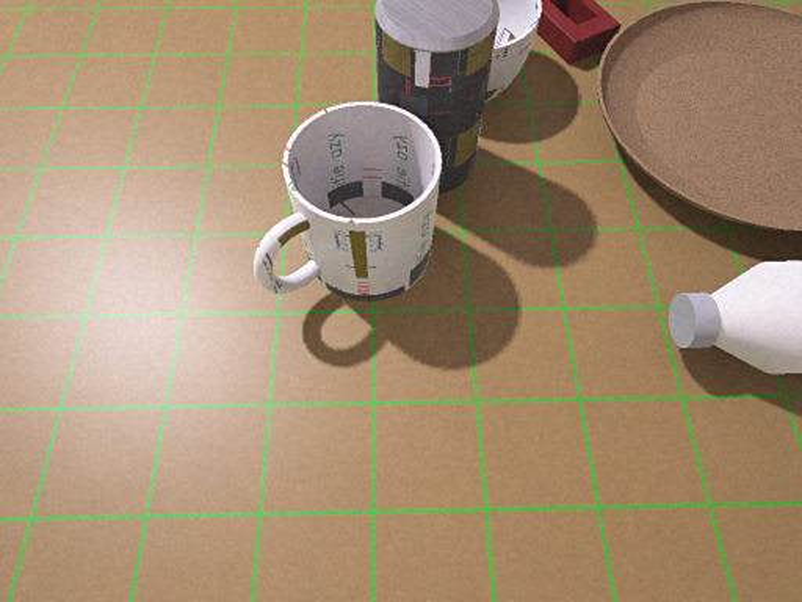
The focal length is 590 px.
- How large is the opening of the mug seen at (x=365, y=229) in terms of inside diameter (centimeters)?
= 7.8
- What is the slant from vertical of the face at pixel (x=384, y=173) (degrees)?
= 2
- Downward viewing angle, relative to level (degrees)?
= 61
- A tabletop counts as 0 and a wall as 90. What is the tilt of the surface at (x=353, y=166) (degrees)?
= 89
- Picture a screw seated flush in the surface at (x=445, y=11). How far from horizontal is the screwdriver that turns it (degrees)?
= 90
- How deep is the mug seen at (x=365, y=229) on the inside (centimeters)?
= 7.8
